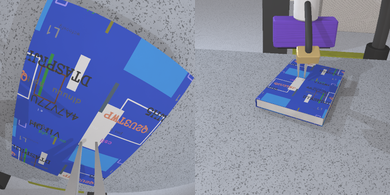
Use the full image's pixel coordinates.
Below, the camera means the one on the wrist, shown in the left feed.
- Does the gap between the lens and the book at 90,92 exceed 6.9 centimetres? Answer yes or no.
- yes
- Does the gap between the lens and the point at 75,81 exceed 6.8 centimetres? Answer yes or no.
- yes
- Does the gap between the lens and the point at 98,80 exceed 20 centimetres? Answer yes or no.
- no
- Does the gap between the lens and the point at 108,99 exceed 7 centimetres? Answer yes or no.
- yes
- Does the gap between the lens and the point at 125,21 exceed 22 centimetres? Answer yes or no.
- no
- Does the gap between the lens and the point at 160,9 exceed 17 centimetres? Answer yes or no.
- no
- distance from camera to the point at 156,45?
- about 13.4 centimetres
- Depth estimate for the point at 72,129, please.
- about 15.7 centimetres
